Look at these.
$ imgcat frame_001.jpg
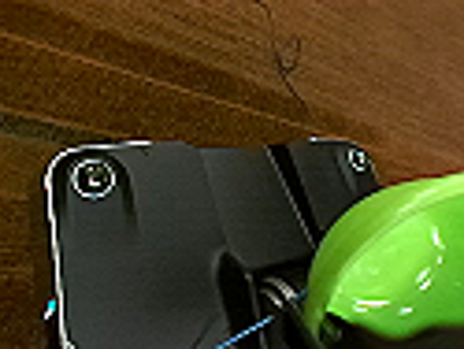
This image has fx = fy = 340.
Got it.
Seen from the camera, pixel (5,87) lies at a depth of 28.5 inches.
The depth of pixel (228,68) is 40.6 inches.
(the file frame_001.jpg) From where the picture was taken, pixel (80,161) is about 18.7 inches away.
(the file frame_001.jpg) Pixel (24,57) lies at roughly 29.9 inches from the camera.
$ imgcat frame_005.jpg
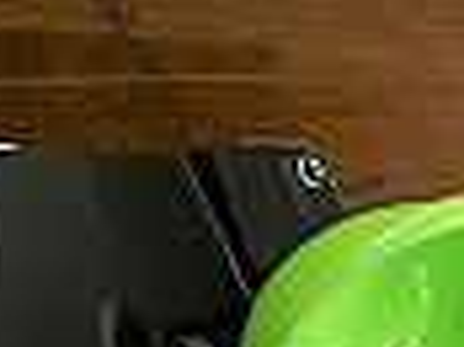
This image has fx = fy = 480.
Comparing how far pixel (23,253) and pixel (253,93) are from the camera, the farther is pixel (253,93).
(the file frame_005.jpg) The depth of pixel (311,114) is 53.5 inches.
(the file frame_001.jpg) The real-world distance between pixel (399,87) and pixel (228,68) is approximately 35.0 inches.
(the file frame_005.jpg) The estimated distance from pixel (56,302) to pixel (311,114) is 40.3 inches.
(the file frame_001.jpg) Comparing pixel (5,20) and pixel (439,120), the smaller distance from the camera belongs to pixel (5,20).
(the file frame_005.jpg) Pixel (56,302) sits 17.7 inches from the camera.
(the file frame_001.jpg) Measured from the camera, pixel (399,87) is 58.5 inches away.
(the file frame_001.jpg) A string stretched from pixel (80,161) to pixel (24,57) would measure 17.6 inches.
